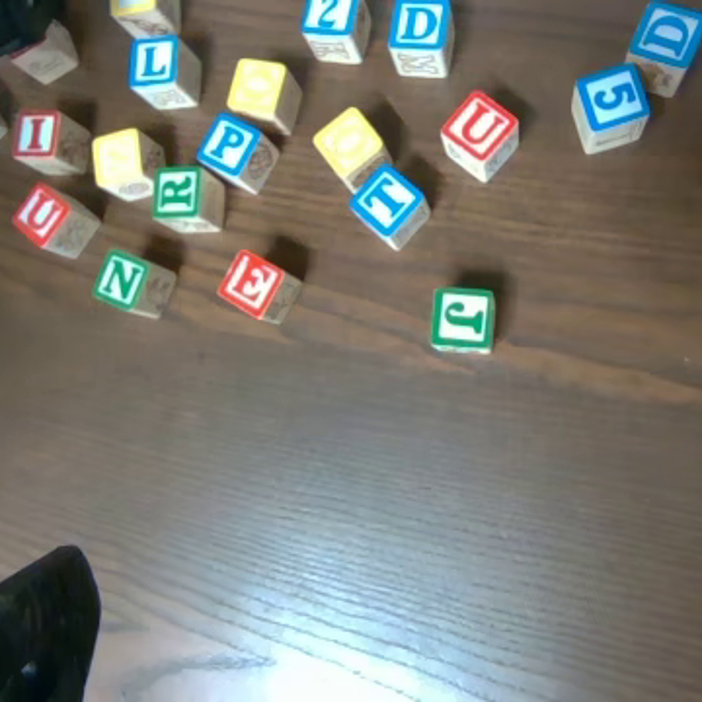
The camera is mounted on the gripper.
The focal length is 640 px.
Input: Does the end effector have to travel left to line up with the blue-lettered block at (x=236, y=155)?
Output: Yes.
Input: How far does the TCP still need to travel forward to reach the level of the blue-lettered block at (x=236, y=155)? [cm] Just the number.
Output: 29.4
